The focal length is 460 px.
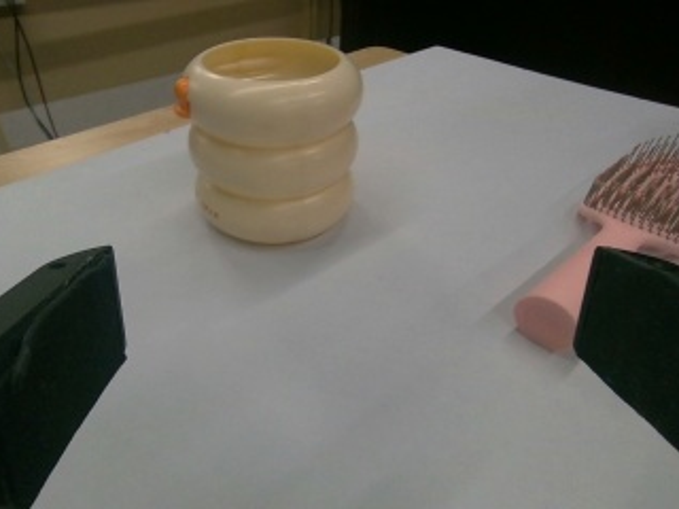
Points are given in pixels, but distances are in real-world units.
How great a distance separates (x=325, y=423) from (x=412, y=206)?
17.8cm

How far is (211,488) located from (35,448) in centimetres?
12.8

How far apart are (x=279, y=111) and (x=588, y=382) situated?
19.6 cm

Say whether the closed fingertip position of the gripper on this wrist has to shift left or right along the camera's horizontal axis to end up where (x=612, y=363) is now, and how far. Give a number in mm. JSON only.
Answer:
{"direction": "right", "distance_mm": 51}

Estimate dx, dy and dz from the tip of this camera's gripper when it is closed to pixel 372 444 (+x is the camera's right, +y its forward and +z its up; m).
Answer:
(0.013, 0.080, -0.077)

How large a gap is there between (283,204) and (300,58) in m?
0.10

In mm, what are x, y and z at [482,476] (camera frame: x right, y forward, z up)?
(56, 186, -87)

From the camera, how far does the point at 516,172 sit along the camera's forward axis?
0.37m

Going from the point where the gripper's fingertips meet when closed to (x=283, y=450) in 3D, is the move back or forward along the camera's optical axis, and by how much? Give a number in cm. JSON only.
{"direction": "forward", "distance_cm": 7.5}

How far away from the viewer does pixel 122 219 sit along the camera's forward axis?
30.0 cm

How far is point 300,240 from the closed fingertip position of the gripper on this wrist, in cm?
18.2

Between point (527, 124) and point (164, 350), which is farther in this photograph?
point (527, 124)

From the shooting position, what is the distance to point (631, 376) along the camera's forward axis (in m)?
0.09

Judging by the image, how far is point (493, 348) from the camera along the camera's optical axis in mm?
235

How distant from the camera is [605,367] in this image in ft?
0.30

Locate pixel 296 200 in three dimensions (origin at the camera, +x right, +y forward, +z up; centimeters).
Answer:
(-2.6, 26.8, 3.2)

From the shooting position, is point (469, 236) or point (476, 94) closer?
point (469, 236)

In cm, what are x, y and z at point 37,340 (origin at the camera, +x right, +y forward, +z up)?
(-4.3, 6.2, -1.2)

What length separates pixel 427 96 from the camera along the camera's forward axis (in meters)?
0.49

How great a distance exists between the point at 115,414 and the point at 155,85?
1.51 metres

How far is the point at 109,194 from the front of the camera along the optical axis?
0.32m

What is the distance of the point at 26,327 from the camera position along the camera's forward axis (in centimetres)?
6.1

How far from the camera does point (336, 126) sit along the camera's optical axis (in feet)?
0.82

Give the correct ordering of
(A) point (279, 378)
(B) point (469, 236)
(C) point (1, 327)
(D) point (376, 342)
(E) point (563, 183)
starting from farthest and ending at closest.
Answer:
(E) point (563, 183)
(B) point (469, 236)
(D) point (376, 342)
(A) point (279, 378)
(C) point (1, 327)

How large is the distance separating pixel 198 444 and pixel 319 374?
0.06 m

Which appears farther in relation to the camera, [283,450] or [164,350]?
[164,350]

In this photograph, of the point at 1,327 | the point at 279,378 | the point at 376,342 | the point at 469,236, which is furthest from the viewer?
the point at 469,236
